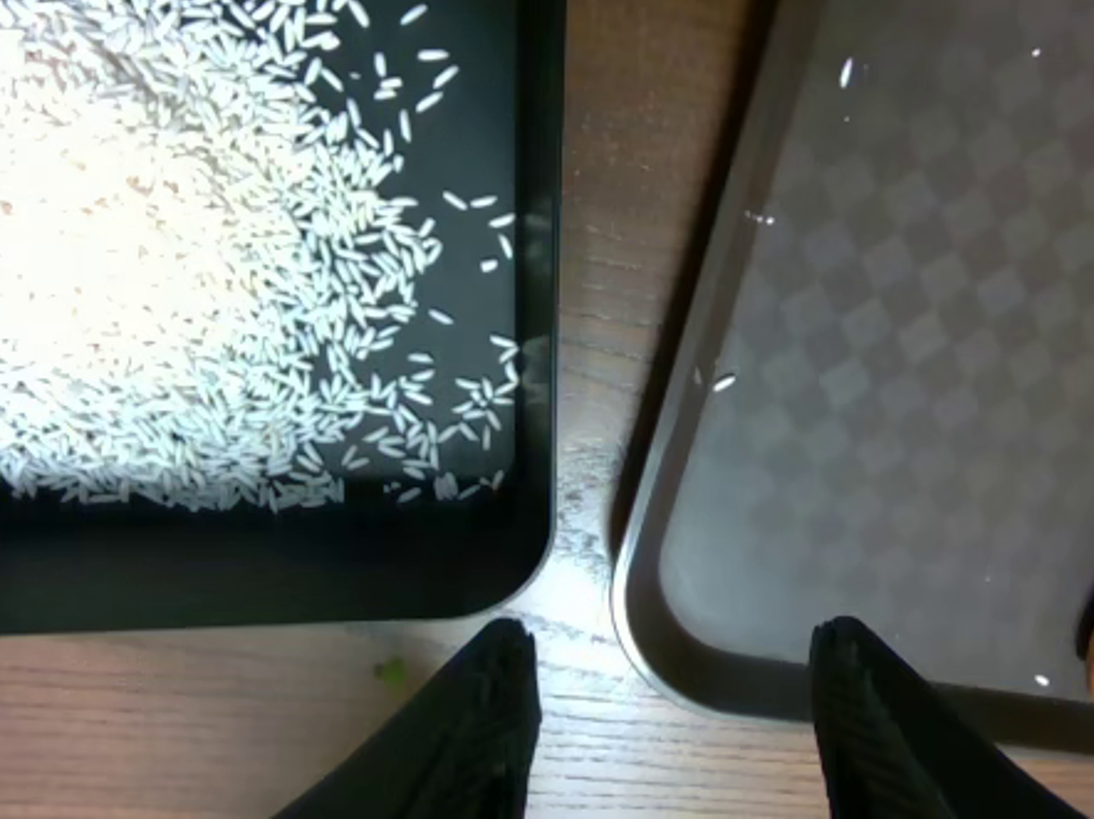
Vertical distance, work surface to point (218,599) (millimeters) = 32
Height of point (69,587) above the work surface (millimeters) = 24
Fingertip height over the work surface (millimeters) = 128
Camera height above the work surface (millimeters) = 206
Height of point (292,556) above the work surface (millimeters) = 16
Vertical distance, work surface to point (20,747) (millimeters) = 0
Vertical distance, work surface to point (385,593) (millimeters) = 34
